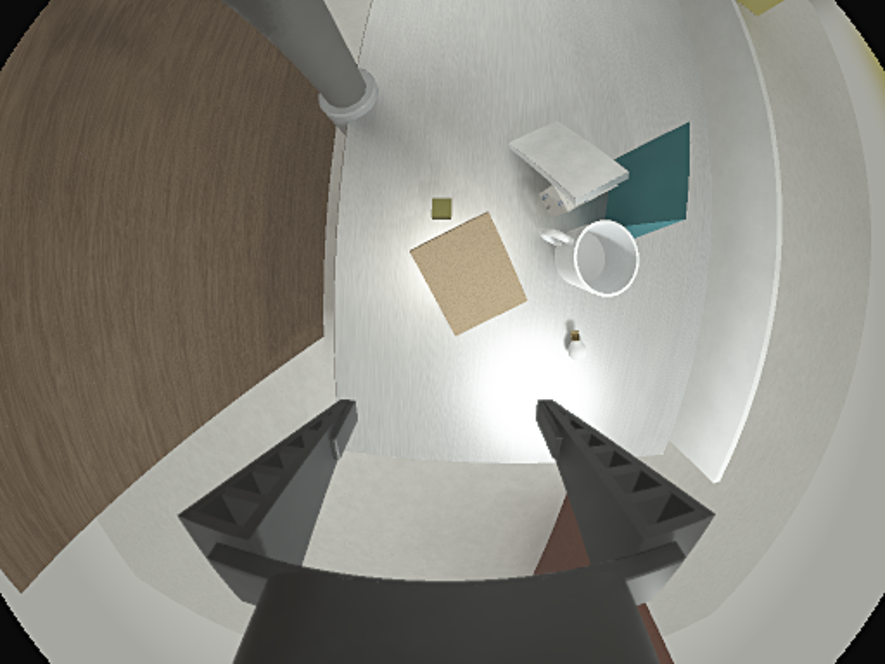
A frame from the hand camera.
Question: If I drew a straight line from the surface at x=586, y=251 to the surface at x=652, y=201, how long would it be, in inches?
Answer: 5.5 in

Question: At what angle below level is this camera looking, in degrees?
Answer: 77°

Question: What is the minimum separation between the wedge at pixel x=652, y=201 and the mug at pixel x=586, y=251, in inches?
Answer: 0.5 in

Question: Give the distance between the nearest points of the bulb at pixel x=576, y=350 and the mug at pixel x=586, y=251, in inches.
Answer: 2.5 in

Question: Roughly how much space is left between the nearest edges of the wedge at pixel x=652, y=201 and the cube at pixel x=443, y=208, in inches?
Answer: 9.0 in

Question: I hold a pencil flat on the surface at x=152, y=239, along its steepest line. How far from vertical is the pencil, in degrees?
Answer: 0°

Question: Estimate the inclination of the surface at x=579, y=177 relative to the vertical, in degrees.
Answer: 50°

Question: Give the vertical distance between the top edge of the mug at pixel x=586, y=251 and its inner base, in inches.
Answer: 3.2 in

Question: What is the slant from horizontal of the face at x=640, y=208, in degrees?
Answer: 90°

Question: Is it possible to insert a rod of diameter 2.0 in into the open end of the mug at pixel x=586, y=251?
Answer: yes

